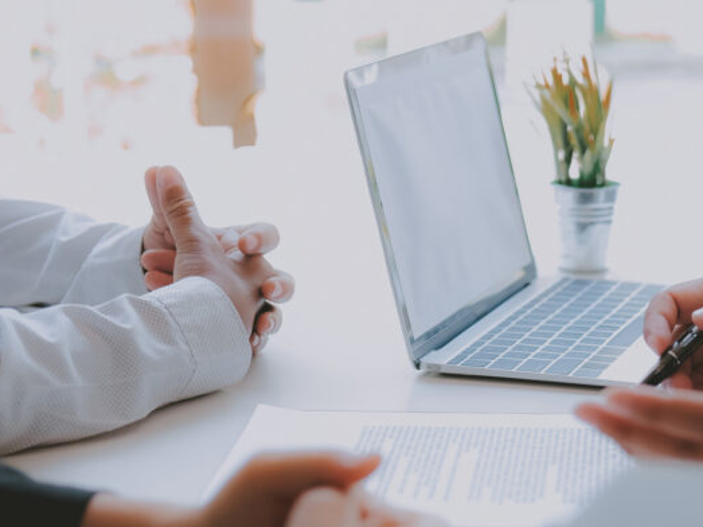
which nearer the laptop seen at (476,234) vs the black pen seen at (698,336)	The black pen.
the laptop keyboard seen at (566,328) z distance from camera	47.6 inches.
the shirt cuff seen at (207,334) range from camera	42.1 inches.
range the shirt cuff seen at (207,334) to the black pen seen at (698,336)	12.4 inches.
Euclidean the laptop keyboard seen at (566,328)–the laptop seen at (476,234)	4.4 inches.
